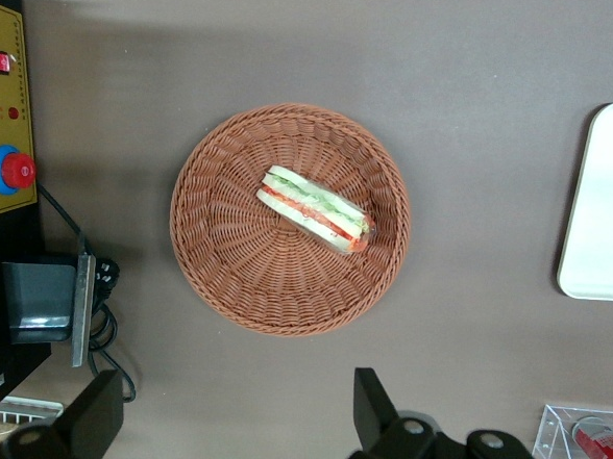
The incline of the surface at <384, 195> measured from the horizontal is 63°.
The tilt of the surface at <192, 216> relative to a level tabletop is 59°.
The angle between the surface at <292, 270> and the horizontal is 2°.
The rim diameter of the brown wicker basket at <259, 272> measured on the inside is 10.7 inches.
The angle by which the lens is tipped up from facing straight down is 15°.
